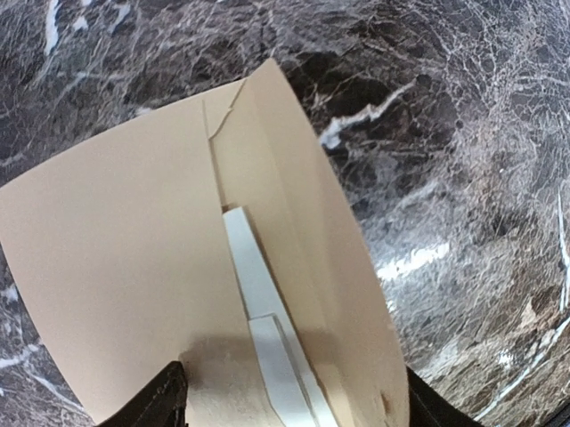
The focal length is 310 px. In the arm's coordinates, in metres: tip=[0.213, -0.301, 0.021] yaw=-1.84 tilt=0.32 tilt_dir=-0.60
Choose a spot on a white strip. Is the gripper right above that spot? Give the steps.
White strip: pixel (288, 400)
Spot straight below the gripper: (283, 368)
Offset right in the image ≈ 0.001 m
Offset up in the image ≈ -0.016 m
Image right, in the arm's axes = (cos(yaw), sin(yaw)) = (cos(-1.84), sin(-1.84)) = (-0.266, -0.964)
Image up, in the arm's axes = (-sin(yaw), cos(yaw)) = (0.964, -0.266)
Move = offset right × image right + offset up × image up = 0.001 × (-0.266, -0.964) + (-0.016) × (0.964, -0.266) = (-0.016, 0.003) m
Goal = tip + move = (0.213, -0.301) + (-0.016, 0.003) = (0.197, -0.298) m
Distance to move = √((-0.016)² + 0.003²) = 0.016 m
Lined up (within 0.02 m)? 0.016 < 0.02, so yes
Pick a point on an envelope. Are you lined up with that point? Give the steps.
Envelope: pixel (113, 239)
Spot straight below the gripper: (283, 368)
Offset right in the image ≈ -0.054 m
Offset up in the image ≈ 0.047 m
Image right, in the arm's axes = (cos(yaw), sin(yaw)) = (cos(-1.84), sin(-1.84)) = (-0.266, -0.964)
Image up, in the arm's axes = (-sin(yaw), cos(yaw)) = (0.964, -0.266)
Move = offset right × image right + offset up × image up = -0.054 × (-0.266, -0.964) + 0.047 × (0.964, -0.266) = (0.060, 0.040) m
Goal = tip + move = (0.213, -0.301) + (0.060, 0.040) = (0.273, -0.261) m
Distance to move = √(0.060² + 0.040²) = 0.072 m
Lined up (within 0.02 m)? 0.072 ≥ 0.02, so no
